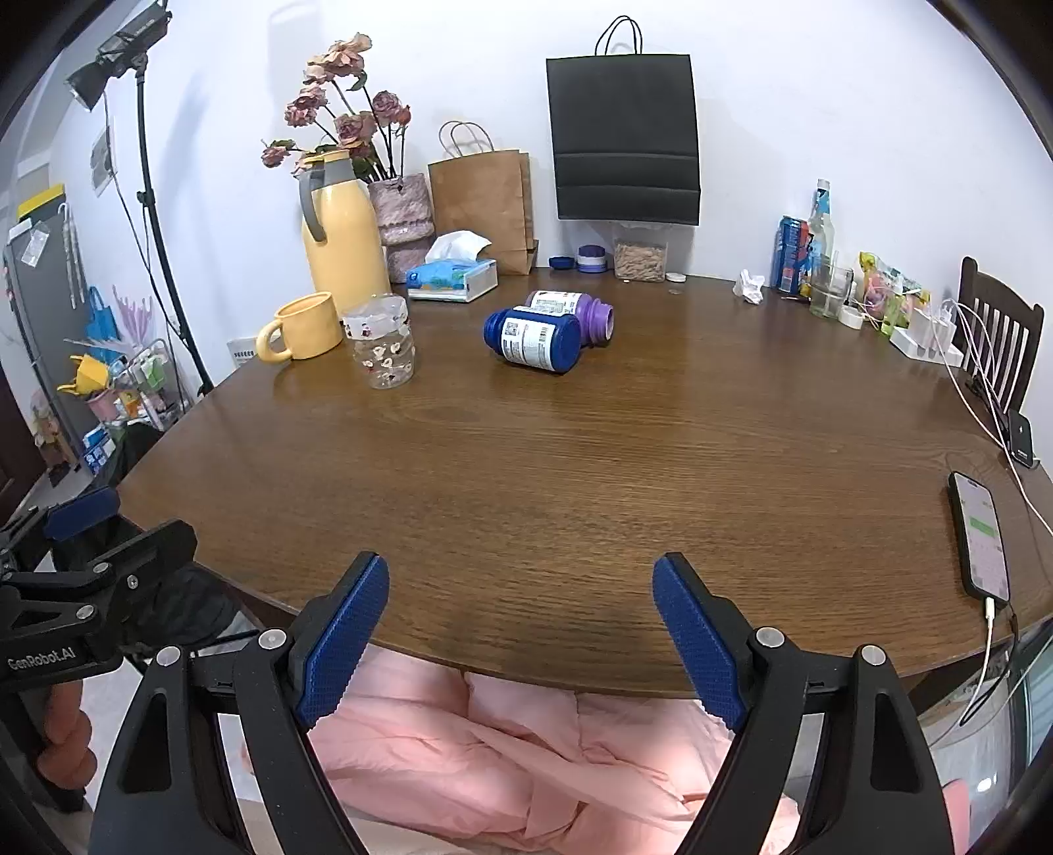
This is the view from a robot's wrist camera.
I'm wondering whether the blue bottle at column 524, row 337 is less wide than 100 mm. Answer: yes
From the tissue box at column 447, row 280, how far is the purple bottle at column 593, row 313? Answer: About 303 mm.
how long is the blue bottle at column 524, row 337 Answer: Probably 106 mm.
